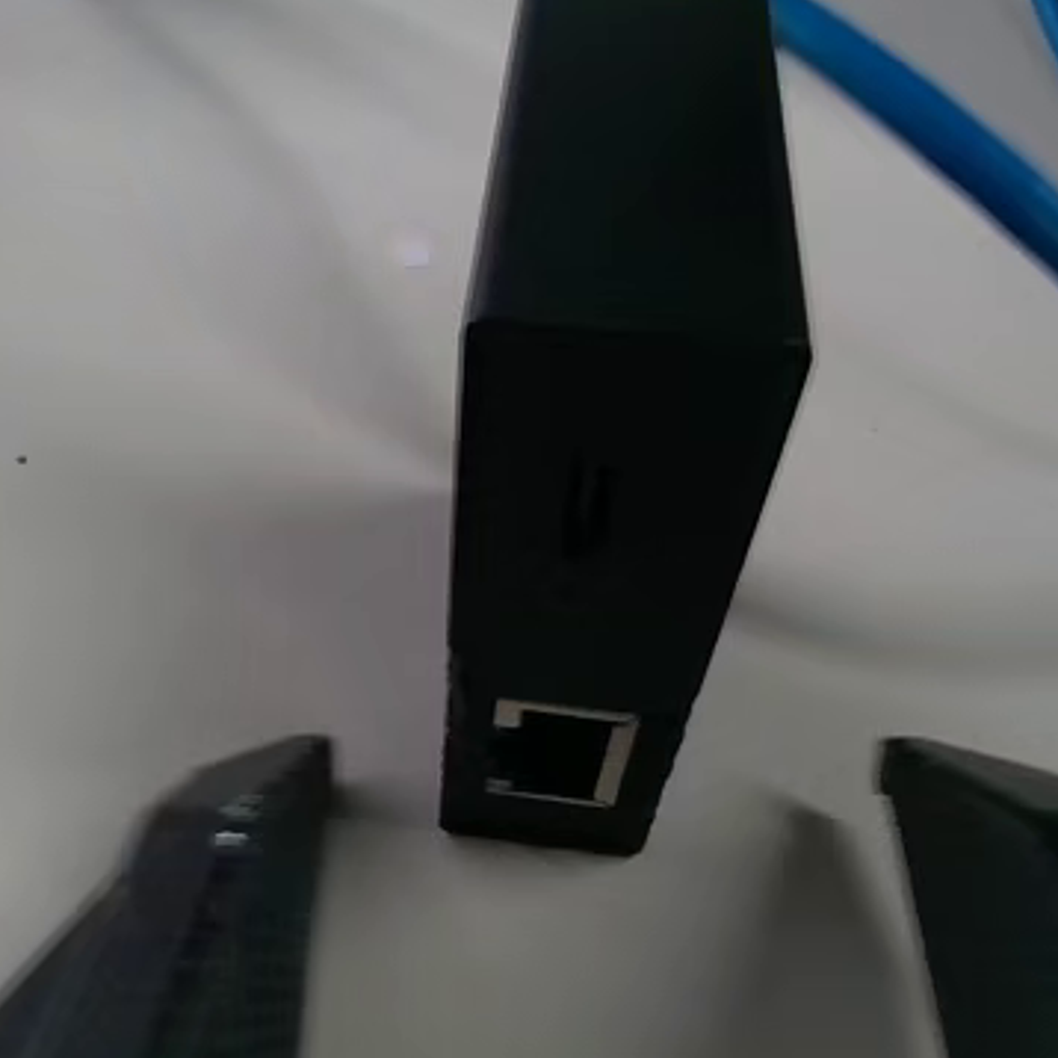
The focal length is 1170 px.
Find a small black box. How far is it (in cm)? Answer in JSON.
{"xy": [619, 412], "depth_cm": 6.7}
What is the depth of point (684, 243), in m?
0.069
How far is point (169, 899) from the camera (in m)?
0.071
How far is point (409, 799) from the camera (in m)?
0.106
